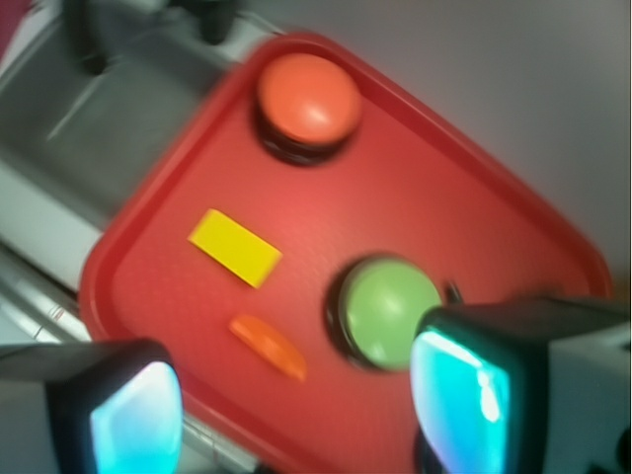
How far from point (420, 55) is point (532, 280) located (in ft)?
0.75

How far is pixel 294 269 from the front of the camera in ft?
0.86

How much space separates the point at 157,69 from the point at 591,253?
44.6cm

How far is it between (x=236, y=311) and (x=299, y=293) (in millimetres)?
51

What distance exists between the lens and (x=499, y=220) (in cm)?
29.6

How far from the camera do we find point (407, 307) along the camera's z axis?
233 millimetres

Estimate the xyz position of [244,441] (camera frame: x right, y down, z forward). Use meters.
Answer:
(-0.040, 0.143, 0.226)

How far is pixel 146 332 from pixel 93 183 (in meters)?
0.13

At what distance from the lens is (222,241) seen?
25.0 centimetres

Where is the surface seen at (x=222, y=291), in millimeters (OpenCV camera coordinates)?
(-60, 39, 253)

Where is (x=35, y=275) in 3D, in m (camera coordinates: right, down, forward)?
(-0.206, 0.026, 0.238)

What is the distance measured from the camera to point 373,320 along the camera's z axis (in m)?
0.23

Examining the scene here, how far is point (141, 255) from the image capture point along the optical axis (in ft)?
0.82

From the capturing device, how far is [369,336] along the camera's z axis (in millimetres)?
230

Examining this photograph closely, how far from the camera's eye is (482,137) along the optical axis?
302 mm

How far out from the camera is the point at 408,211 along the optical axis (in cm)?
28.5

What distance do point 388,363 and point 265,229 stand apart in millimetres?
138

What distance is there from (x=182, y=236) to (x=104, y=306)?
0.248 feet
